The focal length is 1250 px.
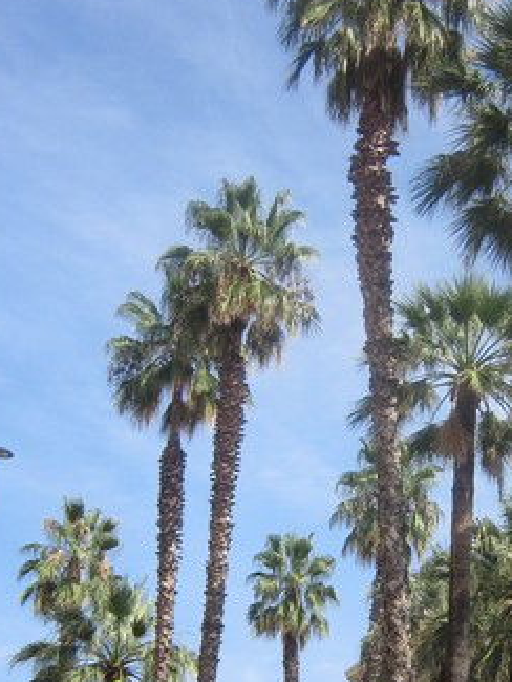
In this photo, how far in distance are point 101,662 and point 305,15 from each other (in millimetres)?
19706

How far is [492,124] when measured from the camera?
64.4 ft

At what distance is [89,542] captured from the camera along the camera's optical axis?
42622 mm

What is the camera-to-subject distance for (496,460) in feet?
92.2

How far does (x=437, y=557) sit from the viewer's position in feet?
121

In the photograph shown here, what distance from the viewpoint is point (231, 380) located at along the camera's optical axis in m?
30.2

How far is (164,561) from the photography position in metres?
30.9

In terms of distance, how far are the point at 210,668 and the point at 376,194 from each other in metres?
12.4

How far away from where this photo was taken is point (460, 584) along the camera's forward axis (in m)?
24.0

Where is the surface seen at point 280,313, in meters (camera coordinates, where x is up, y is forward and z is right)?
(0.63, 30.24, 0.59)

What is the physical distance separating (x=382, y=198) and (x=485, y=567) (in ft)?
49.1

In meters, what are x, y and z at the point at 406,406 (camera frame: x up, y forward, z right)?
(-1.36, 26.27, 3.15)

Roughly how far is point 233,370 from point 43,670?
1252 cm

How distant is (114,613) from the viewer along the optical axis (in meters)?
35.0

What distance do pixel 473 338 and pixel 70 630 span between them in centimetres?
1599

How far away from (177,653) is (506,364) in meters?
17.7

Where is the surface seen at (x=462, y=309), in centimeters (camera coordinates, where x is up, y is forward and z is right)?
(64, 2507, 414)

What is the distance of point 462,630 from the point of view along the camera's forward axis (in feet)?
78.8
